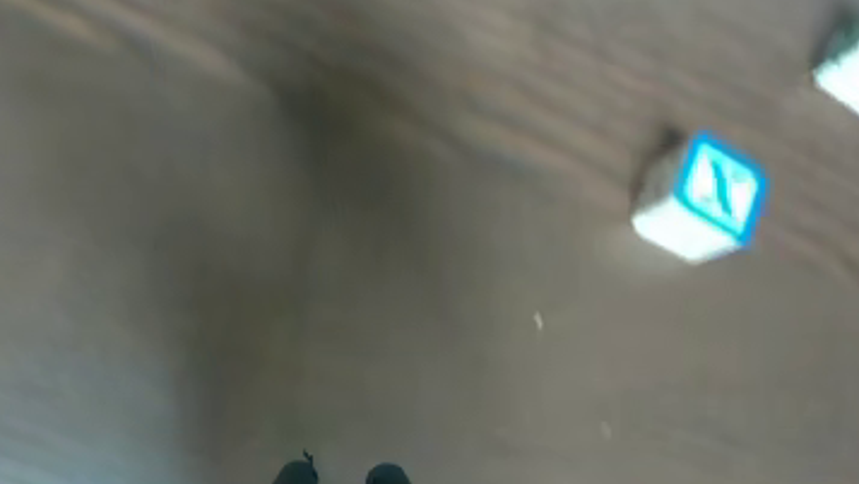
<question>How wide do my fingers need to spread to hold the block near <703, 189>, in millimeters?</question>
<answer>About 43 mm, judging by the image.</answer>
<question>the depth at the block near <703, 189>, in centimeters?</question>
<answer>Looks like 27.6 cm.</answer>
